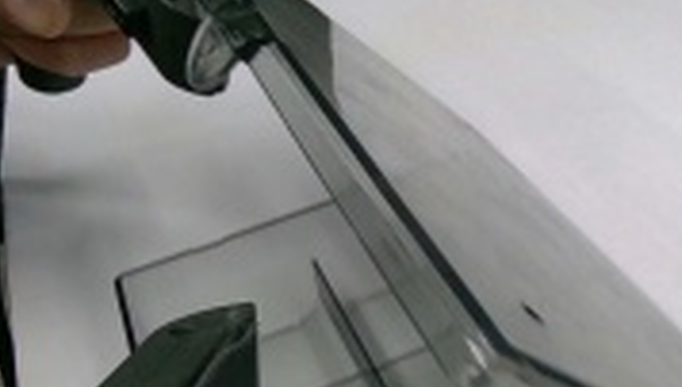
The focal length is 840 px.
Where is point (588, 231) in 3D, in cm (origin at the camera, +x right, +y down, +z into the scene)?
(9.4, 1.4, 30.9)

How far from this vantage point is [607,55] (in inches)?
16.29

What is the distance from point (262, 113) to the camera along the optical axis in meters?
0.435

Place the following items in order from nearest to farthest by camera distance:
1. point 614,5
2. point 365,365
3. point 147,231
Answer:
point 365,365, point 147,231, point 614,5

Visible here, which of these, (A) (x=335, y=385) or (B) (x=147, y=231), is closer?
(A) (x=335, y=385)

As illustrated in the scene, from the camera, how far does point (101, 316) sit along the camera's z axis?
326mm

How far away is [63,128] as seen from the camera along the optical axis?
0.466 m

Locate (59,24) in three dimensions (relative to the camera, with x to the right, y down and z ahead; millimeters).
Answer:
(-78, -47, 255)

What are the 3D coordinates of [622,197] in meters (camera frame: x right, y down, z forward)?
(0.111, 0.001, 0.320)

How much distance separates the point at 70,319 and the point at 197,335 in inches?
10.17

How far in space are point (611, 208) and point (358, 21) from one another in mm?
235

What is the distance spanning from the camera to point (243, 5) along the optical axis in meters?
0.199

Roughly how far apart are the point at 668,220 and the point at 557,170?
0.055m

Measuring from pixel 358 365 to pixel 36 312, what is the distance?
5.44 inches

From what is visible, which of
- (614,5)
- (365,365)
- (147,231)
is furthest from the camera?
(614,5)

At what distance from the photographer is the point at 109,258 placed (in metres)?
0.357

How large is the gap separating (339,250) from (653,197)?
127mm

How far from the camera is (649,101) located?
37.3 centimetres

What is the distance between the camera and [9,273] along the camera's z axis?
0.360 m

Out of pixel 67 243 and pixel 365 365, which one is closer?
pixel 365 365

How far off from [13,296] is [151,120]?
0.440ft

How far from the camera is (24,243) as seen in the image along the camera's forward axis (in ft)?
1.240
